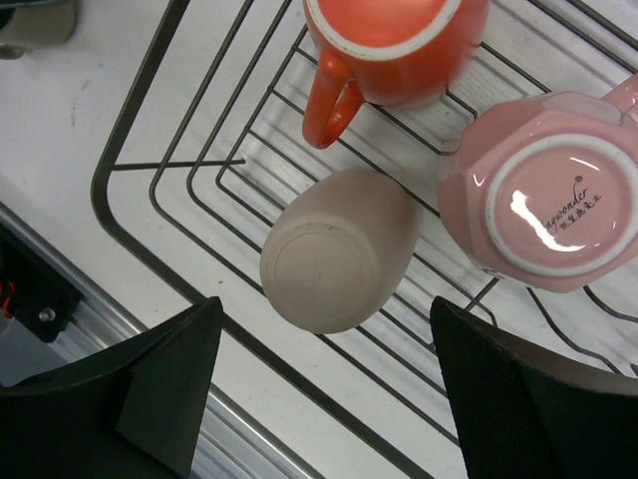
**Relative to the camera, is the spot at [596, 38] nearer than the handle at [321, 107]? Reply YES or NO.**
NO

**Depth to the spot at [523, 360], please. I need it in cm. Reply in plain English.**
The spot at [523, 360] is at a depth of 8.1 cm.

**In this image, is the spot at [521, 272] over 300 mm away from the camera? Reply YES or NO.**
NO

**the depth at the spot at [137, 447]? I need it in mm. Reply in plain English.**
Relative to the camera, the spot at [137, 447] sits at a depth of 82 mm.

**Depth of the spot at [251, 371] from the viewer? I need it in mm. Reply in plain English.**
The estimated depth of the spot at [251, 371] from the camera is 344 mm.

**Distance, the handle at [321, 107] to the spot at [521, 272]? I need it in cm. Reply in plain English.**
The Euclidean distance from the handle at [321, 107] to the spot at [521, 272] measures 10.8 cm.

